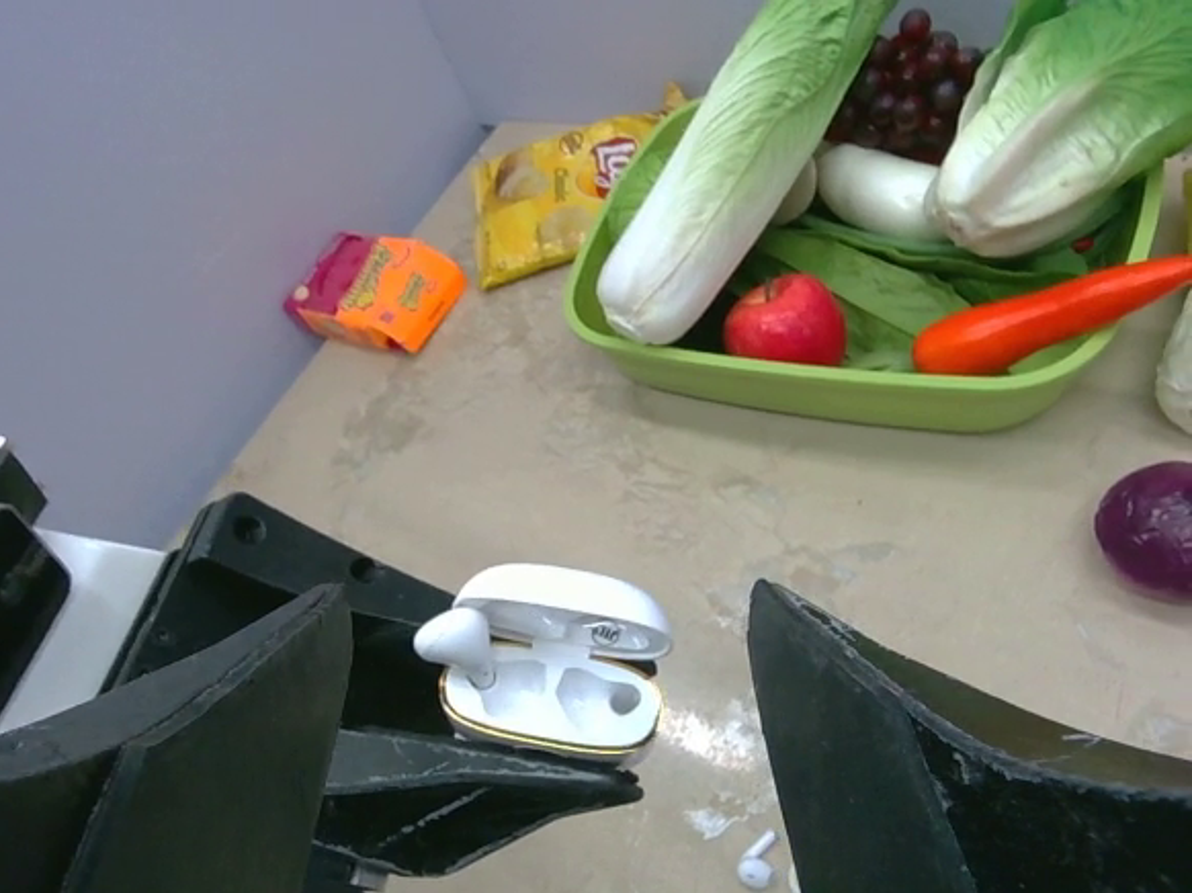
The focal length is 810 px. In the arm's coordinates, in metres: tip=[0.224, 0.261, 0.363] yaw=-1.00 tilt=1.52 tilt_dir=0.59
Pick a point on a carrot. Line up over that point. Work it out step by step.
Carrot: pixel (980, 338)
Going straight down, the gripper lands at: (636, 710)
Error right in the image: about 0.156 m
Error up in the image: about 0.269 m
Image right, in the arm's axes = (cos(yaw), sin(yaw)) = (cos(-1.00), sin(-1.00)) = (0.540, -0.841)
Image up, in the arm's axes = (-sin(yaw), cos(yaw)) = (0.841, 0.540)
Move = error right * image right + error up * image up = 0.156 * (0.540, -0.841) + 0.269 * (0.841, 0.540) = (0.310, 0.014) m
Target = tip + move = (0.224, 0.261) + (0.310, 0.014) = (0.534, 0.275) m
Length of the move = sqrt(0.310^2 + 0.014^2) = 0.310 m
Lined up before moving (within 0.02 m)? 0.310 >= 0.02, so no
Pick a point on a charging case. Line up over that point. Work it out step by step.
Charging case: pixel (570, 629)
Going straight down, the gripper lands at: (636, 710)
Error right in the image: about -0.011 m
Error up in the image: about 0.016 m
Image right, in the arm's axes = (cos(yaw), sin(yaw)) = (cos(-1.00), sin(-1.00)) = (0.540, -0.841)
Image up, in the arm's axes = (-sin(yaw), cos(yaw)) = (0.841, 0.540)
Move = error right * image right + error up * image up = -0.011 * (0.540, -0.841) + 0.016 * (0.841, 0.540) = (0.008, 0.018) m
Target = tip + move = (0.224, 0.261) + (0.008, 0.018) = (0.232, 0.279) m
Length of the move = sqrt(0.008^2 + 0.018^2) = 0.01970 m
Lined up before moving (within 0.02 m)? 0.01970 < 0.02, so yes
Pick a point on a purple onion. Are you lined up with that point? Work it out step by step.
Purple onion: pixel (1143, 513)
Going straight down, the gripper lands at: (636, 710)
Error right in the image: about 0.202 m
Error up in the image: about 0.161 m
Image right, in the arm's axes = (cos(yaw), sin(yaw)) = (cos(-1.00), sin(-1.00)) = (0.540, -0.841)
Image up, in the arm's axes = (-sin(yaw), cos(yaw)) = (0.841, 0.540)
Move = error right * image right + error up * image up = 0.202 * (0.540, -0.841) + 0.161 * (0.841, 0.540) = (0.244, -0.083) m
Target = tip + move = (0.224, 0.261) + (0.244, -0.083) = (0.468, 0.178) m
Length of the move = sqrt(0.244^2 + (-0.083)^2) = 0.258 m
Lined up (within 0.02 m)? 0.258 >= 0.02, so no
